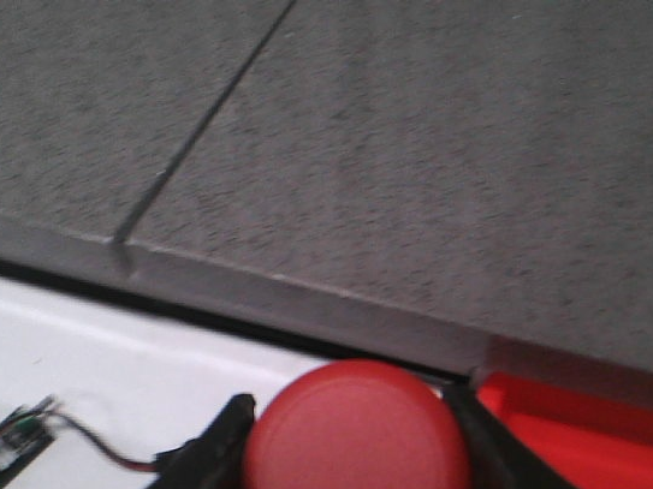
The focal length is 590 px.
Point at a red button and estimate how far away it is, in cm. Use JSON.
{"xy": [357, 479], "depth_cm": 8.9}
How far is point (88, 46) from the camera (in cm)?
46.7
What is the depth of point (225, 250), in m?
0.346
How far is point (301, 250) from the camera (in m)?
0.346
